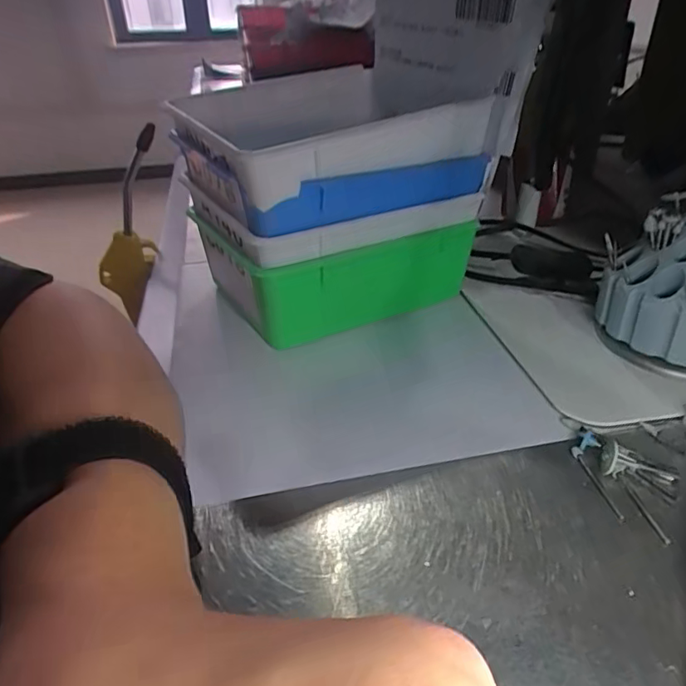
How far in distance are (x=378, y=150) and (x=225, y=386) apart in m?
0.231

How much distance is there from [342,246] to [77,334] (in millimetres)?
154

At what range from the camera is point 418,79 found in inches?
15.85

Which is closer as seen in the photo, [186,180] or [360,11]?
[186,180]

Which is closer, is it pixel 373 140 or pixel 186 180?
pixel 373 140

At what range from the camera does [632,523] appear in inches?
10.28

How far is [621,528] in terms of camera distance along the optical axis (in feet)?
0.862

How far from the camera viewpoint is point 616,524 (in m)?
0.263

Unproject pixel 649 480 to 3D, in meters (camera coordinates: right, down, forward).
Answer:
(0.148, 0.067, 0.256)

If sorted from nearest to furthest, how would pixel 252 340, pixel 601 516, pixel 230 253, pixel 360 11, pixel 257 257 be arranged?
1. pixel 601 516
2. pixel 257 257
3. pixel 230 253
4. pixel 252 340
5. pixel 360 11

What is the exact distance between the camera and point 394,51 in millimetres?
386

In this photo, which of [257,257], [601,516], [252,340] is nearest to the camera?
[601,516]

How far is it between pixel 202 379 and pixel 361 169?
0.747 ft

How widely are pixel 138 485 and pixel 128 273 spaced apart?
0.428 m

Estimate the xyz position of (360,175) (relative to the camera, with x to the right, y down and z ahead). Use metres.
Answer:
(0.010, -0.093, 0.294)

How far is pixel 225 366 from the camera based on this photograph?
42.5 centimetres

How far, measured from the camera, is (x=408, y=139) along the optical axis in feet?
0.980

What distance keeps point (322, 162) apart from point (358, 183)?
27 mm

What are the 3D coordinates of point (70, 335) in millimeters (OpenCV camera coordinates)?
(-122, -4, 236)

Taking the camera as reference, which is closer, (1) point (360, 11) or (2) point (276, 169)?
(2) point (276, 169)

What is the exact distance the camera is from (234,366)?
420 millimetres

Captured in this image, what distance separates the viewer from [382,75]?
1.342 feet

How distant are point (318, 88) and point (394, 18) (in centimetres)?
8.0
